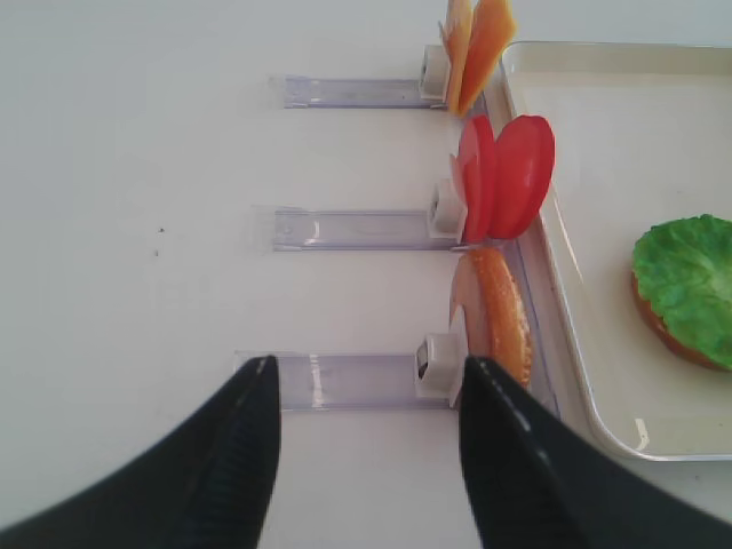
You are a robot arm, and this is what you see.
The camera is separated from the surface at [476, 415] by 104 millimeters.
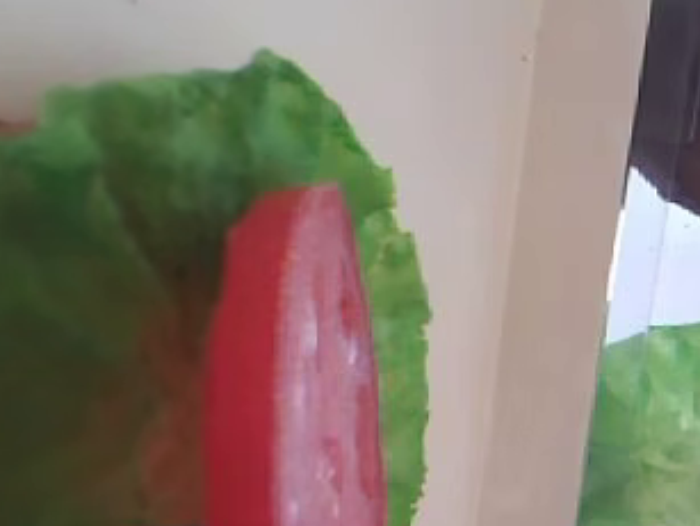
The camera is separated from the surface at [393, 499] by 207 millimeters.
